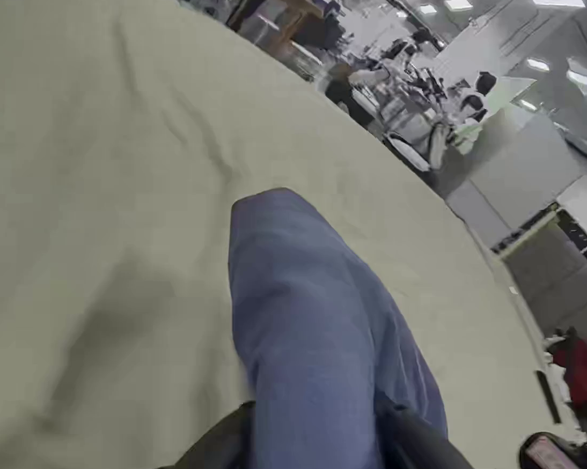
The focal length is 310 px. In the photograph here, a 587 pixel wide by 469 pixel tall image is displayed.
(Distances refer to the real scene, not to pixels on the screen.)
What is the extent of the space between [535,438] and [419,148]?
3.594m

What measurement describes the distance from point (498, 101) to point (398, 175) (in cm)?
342.4

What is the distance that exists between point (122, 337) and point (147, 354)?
0.052ft

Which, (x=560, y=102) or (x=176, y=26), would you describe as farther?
(x=560, y=102)

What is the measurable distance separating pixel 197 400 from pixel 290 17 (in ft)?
6.117

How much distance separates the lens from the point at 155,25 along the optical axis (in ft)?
1.647

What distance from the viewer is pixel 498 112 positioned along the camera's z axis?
3.114 meters

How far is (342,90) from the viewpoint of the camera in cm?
337.7

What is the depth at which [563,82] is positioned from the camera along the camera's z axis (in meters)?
4.935

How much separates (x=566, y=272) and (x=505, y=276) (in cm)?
29.8

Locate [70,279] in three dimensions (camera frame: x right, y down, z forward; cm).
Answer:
(-12.3, 2.1, 13.9)

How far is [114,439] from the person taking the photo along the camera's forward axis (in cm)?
10.2

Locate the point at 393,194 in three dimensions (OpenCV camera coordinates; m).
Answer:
(0.223, -0.093, 0.659)

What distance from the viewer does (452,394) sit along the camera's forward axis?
0.279m

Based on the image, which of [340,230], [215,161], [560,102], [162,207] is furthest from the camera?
[560,102]

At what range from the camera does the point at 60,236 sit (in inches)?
5.90

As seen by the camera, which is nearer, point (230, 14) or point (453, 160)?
point (230, 14)

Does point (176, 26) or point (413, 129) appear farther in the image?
point (413, 129)

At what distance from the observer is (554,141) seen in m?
2.421

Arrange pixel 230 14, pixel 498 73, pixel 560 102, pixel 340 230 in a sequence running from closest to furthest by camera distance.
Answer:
pixel 340 230, pixel 230 14, pixel 498 73, pixel 560 102

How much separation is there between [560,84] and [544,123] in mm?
5330

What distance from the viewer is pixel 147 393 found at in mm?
127

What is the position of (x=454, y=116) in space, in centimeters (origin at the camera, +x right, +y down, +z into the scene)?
(152.6, -119.3, 256.6)
